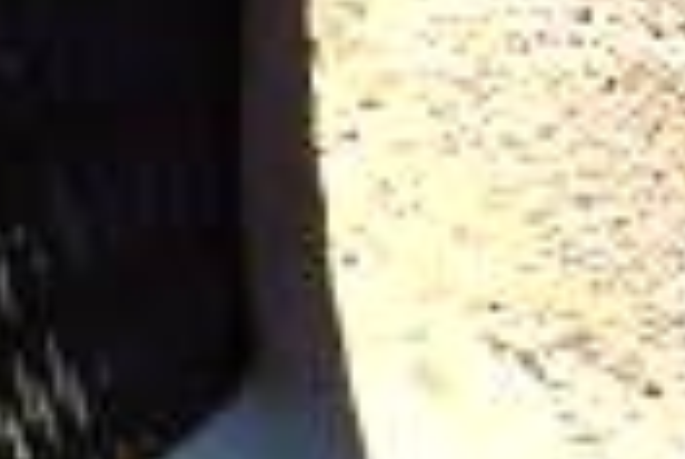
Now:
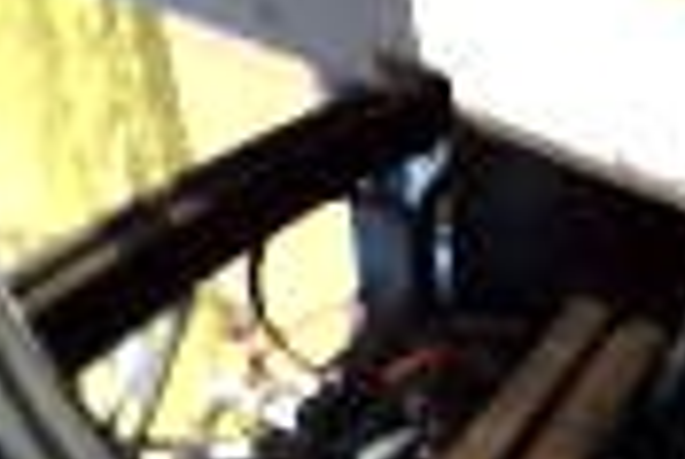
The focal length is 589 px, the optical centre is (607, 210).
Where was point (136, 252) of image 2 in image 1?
out of view
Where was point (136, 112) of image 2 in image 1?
hidden
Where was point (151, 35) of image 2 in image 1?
hidden
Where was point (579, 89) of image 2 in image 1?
out of view
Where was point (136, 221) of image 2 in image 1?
out of view
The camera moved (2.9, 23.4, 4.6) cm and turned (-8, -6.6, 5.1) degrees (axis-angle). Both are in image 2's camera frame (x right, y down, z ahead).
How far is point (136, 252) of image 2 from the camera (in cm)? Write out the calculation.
Same point in image 1: out of view, so can't triangulate
Depth by eye ≈ 24.9 cm
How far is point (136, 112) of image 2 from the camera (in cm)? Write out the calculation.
Same point in image 1: hidden, so can't triangulate
Depth by eye ≈ 154.7 cm
